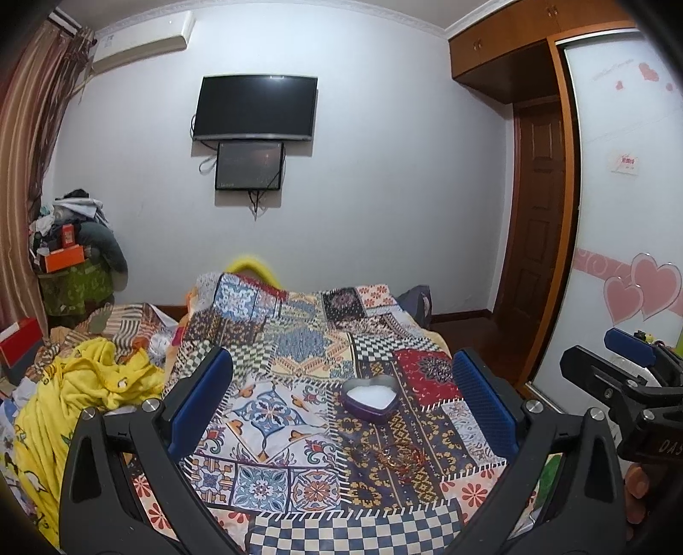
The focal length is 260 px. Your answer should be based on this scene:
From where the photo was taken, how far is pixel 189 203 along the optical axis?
1365mm

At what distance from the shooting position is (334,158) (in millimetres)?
1516

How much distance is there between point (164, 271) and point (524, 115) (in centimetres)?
302.4

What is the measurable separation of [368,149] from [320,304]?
1.097 metres

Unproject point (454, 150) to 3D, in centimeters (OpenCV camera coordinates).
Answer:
(84.7, -94.4, 169.2)

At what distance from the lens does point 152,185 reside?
4.118ft

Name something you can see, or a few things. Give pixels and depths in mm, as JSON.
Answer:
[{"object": "purple heart-shaped box", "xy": [370, 400], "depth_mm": 398}, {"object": "patchwork cloth", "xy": [273, 410], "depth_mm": 345}]

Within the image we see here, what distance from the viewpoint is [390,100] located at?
1.482 meters

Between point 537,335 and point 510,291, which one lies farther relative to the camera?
point 510,291

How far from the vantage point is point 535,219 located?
1.616 m

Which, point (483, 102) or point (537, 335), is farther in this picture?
point (483, 102)

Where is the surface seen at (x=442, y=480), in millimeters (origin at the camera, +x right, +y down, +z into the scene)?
(126, 260, 238)

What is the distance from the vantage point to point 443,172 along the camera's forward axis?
1721mm

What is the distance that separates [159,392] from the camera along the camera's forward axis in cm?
45.6

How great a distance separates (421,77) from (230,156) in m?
1.463

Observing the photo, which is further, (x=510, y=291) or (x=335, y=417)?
(x=510, y=291)

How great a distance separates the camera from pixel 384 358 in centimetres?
55.0

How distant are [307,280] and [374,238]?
0.527 m
